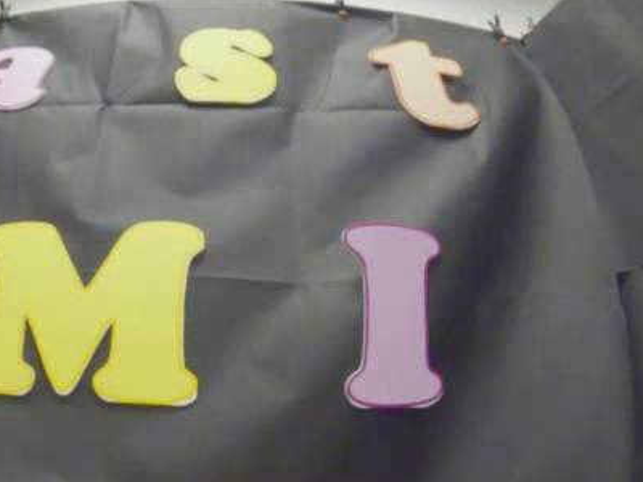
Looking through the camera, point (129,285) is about 0.74 metres away.
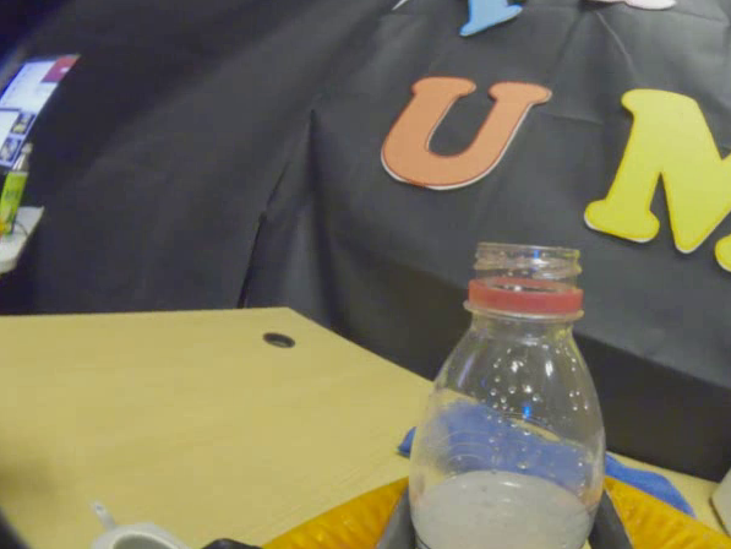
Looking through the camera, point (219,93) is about 0.90 metres away.
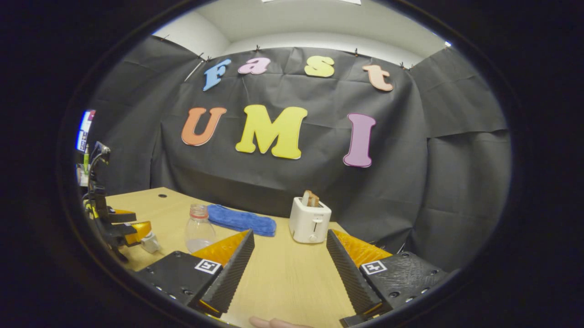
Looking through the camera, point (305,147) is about 0.72 metres away.
